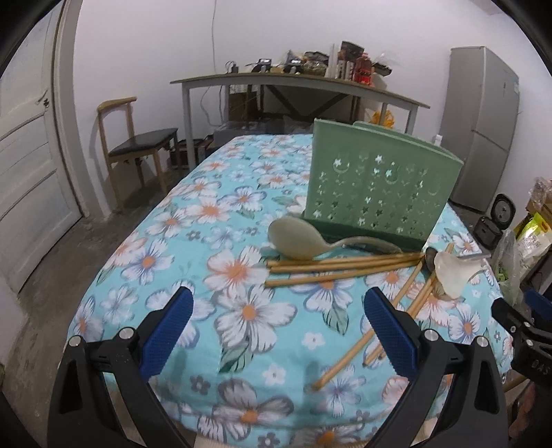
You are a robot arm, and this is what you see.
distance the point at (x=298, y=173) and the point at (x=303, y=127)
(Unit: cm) 108.9 centimetres
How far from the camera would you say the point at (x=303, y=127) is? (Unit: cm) 131.2 centimetres
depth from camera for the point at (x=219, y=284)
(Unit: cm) 20.0 centimetres
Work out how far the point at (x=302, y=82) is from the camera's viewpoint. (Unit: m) 0.738 metres
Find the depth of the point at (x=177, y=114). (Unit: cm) 151.8 centimetres
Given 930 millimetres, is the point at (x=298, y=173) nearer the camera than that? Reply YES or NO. YES
